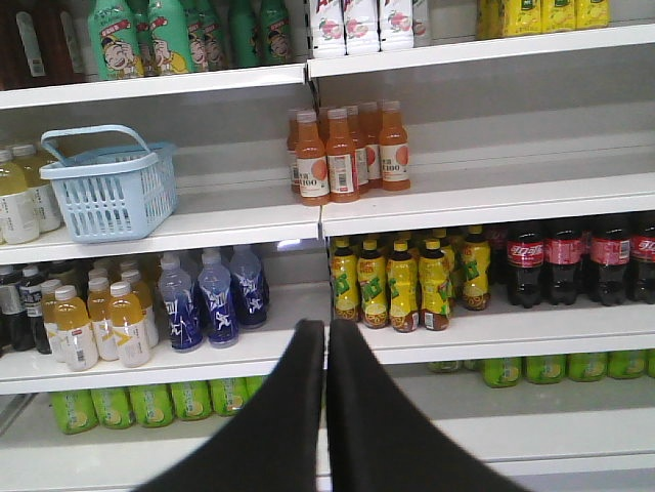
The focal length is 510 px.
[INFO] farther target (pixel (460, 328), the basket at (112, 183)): pixel (460, 328)
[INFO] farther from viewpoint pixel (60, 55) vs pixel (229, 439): pixel (60, 55)
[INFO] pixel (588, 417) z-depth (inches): 46.4
